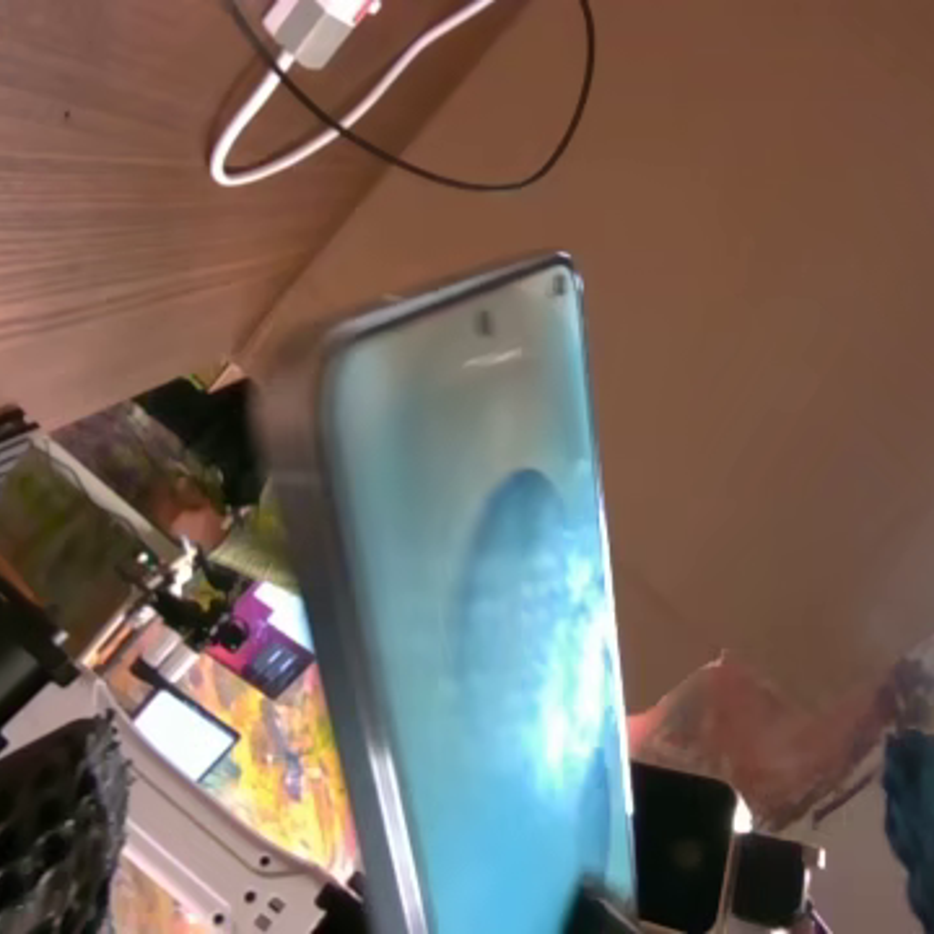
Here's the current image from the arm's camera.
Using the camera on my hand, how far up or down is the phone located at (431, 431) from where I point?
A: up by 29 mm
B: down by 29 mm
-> A
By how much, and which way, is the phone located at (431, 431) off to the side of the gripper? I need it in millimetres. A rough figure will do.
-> left by 11 mm
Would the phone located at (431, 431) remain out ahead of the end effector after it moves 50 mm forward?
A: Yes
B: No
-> B
